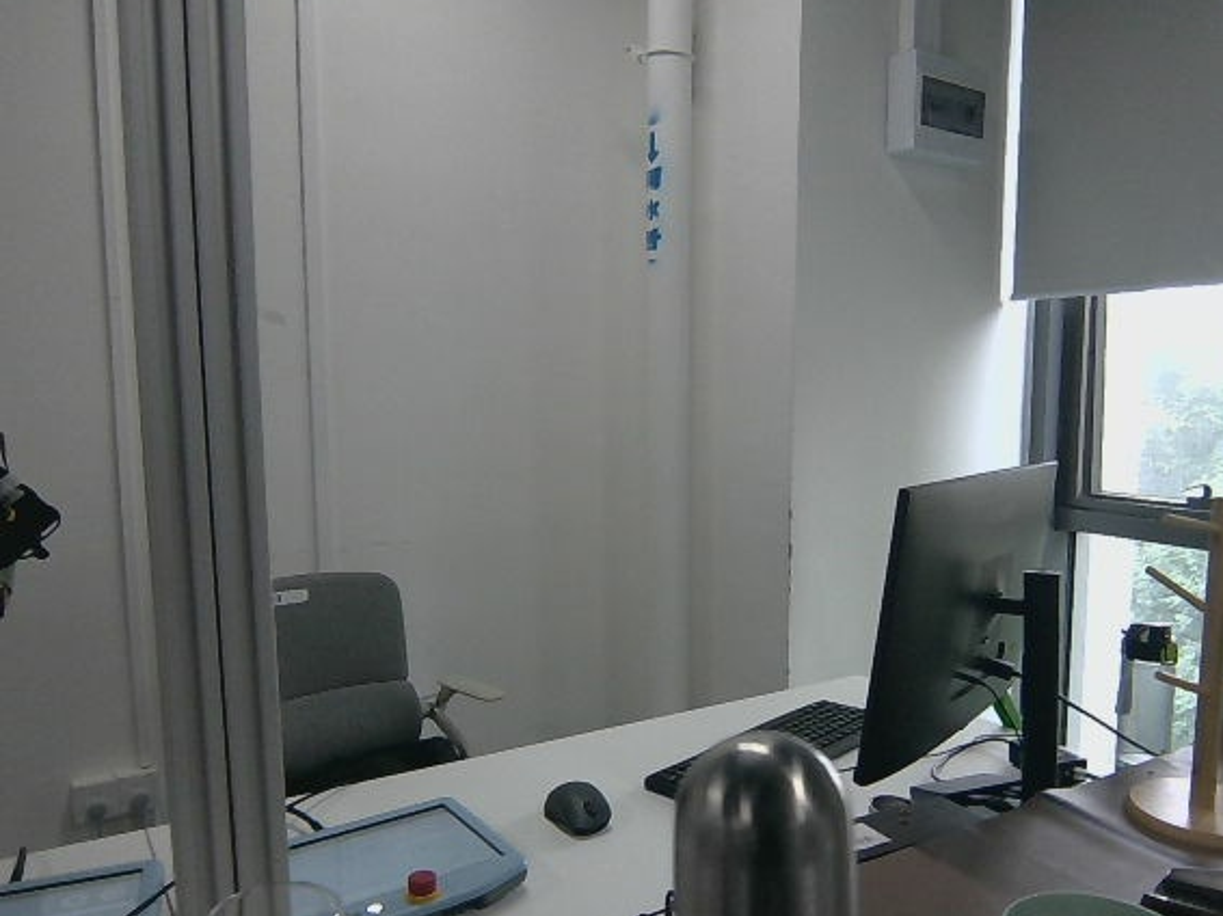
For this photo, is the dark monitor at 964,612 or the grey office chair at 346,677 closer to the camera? The closer one is the dark monitor.
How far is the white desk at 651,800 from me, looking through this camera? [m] Around 1.343m.
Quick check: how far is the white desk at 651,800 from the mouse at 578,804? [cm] It comes to 12.3cm.
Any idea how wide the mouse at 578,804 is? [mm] I'd put it at 87mm.
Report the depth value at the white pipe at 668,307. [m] 2.775m from the camera.
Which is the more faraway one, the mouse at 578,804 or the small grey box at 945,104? The more distant is the small grey box.
